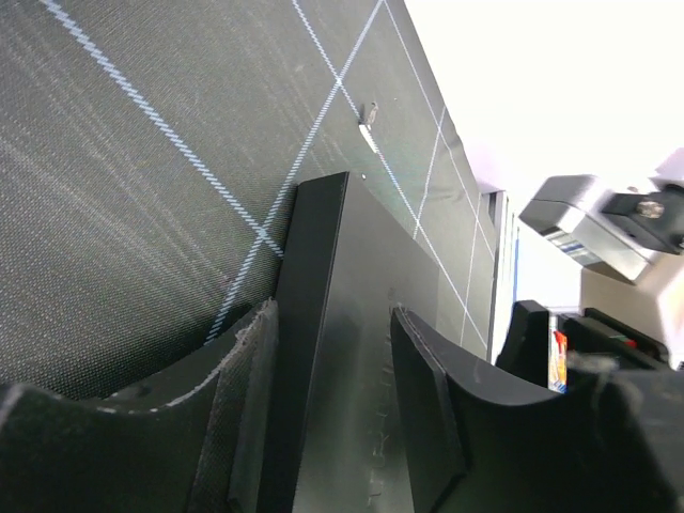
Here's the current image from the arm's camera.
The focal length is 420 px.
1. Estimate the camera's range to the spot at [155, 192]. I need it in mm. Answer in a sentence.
By my estimate, the spot at [155, 192] is 121 mm from the camera.
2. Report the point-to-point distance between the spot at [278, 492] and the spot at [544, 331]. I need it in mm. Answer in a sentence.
Between the spot at [278, 492] and the spot at [544, 331], the distance is 134 mm.
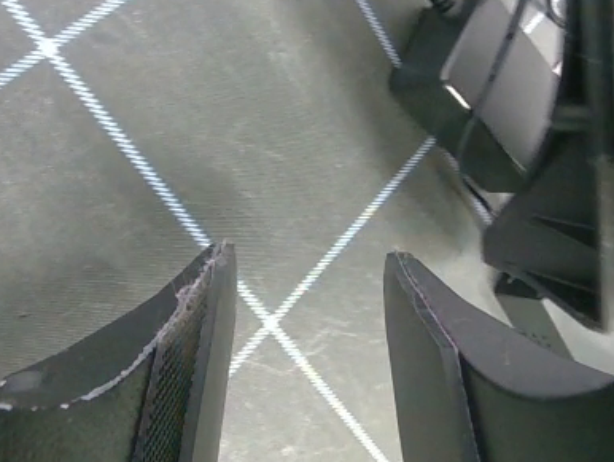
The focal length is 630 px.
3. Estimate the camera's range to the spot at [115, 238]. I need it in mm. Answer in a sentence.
By my estimate, the spot at [115, 238] is 180 mm from the camera.
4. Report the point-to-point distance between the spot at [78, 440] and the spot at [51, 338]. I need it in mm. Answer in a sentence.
Between the spot at [78, 440] and the spot at [51, 338], the distance is 129 mm.
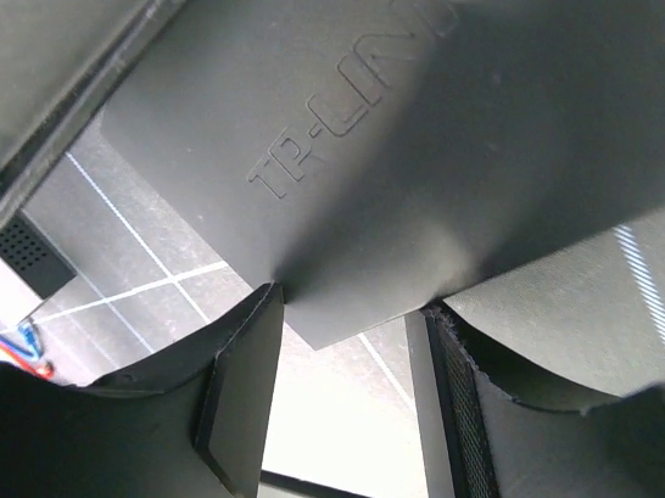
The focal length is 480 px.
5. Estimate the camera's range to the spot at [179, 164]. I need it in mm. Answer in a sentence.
By my estimate, the spot at [179, 164] is 149 mm from the camera.
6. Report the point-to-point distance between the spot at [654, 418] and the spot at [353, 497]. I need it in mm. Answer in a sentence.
Between the spot at [654, 418] and the spot at [353, 497], the distance is 320 mm.
